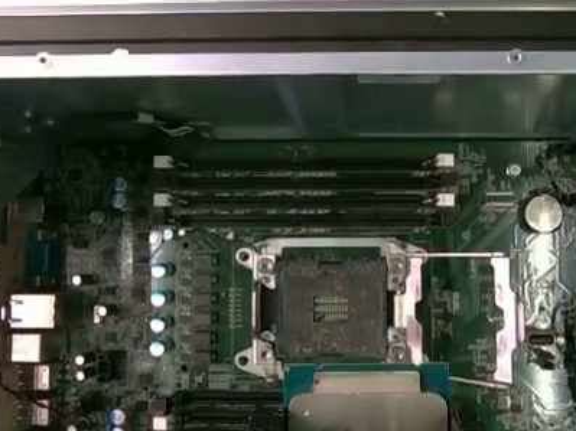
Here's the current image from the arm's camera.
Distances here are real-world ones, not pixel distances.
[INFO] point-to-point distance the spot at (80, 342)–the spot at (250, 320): 0.094m
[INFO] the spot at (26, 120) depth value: 0.261m
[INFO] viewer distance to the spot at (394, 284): 0.299m
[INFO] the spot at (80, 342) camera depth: 0.320m
